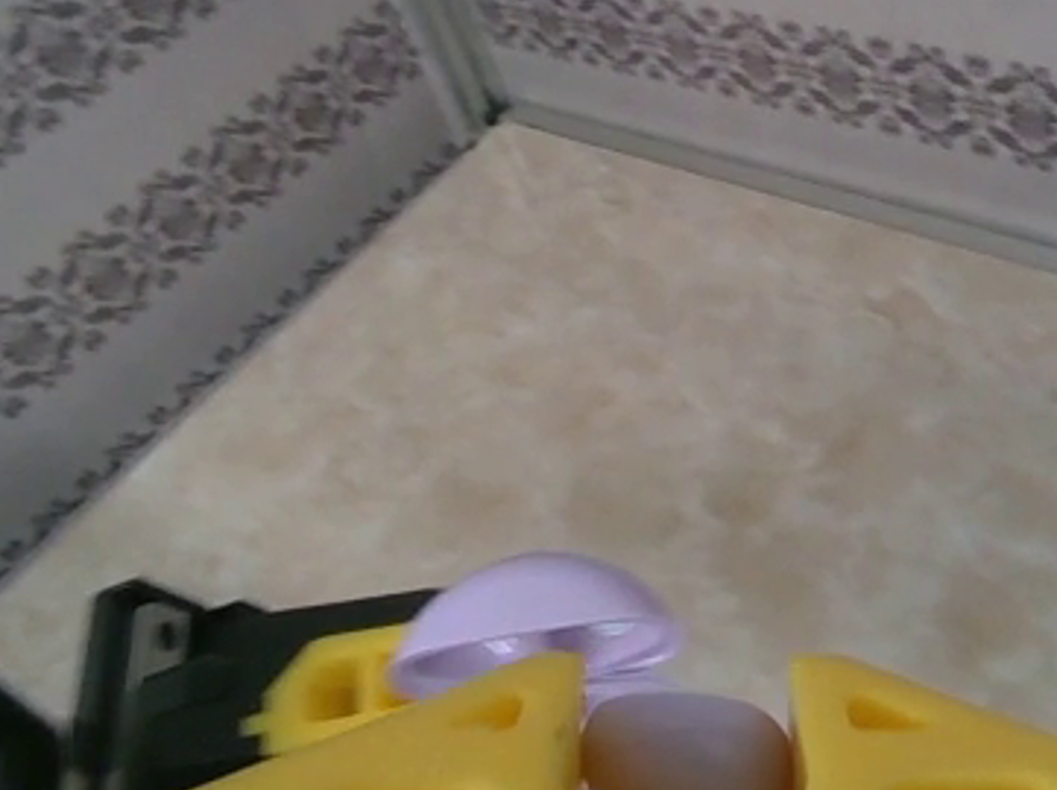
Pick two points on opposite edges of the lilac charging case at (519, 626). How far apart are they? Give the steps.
Actual span ≈ 4.3 cm
Edge pixels: (410, 621), (676, 634)
Apparent span = sqrt((676 - 410)^2 + (634 - 621)^2) = 266 px
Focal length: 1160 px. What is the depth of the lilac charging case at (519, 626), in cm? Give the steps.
Distance from the camera = focal length * actual span / apparent span = 1160 * 4.3 / 266 = 18.8 cm
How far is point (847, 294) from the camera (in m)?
0.661
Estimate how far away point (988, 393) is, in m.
0.589
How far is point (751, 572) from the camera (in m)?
0.548
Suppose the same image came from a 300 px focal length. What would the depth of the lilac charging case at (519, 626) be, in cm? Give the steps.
Distance from the camera = focal length * actual span / apparent span = 300 * 4.3 / 266 = 4.8 cm
